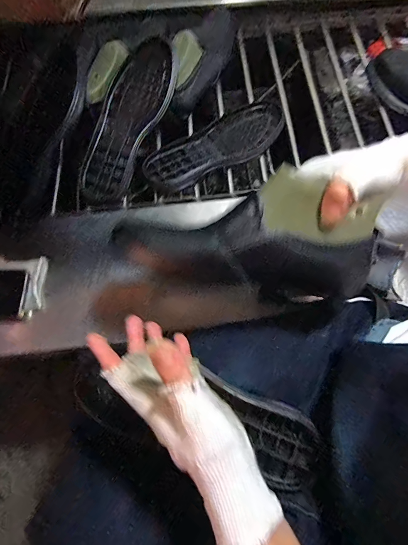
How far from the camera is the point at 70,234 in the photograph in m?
0.520

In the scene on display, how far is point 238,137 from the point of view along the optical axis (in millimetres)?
614

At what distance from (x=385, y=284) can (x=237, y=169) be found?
0.313 metres

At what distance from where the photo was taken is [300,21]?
70.7 centimetres

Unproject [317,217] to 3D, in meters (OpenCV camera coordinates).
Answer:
(0.114, -0.056, 0.323)

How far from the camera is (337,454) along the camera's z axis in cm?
32.4

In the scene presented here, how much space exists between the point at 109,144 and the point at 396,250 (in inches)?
19.51

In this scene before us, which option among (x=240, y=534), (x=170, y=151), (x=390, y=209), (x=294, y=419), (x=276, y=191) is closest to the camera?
(x=240, y=534)

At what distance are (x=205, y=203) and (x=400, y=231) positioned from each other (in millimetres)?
325

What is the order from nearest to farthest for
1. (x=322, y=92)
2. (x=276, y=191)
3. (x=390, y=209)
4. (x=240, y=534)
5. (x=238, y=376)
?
(x=240, y=534) → (x=276, y=191) → (x=238, y=376) → (x=390, y=209) → (x=322, y=92)

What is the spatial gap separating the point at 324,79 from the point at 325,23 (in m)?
0.109

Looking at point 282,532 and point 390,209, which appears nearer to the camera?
point 282,532

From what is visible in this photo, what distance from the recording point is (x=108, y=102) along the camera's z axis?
21.70 inches

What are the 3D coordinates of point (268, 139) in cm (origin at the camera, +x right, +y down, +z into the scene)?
(12.3, -25.2, 60.9)

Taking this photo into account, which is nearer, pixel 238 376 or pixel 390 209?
pixel 238 376

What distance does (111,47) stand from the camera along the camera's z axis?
569 mm

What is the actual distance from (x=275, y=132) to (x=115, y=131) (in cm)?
29.9

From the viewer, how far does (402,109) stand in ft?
2.035

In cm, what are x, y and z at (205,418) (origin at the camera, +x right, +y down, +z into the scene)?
(0.1, 11.2, 24.5)

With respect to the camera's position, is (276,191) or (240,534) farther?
(276,191)

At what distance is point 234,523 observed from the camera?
0.782ft

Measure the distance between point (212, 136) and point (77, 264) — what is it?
0.350m

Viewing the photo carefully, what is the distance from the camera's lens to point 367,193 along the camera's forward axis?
1.021 feet
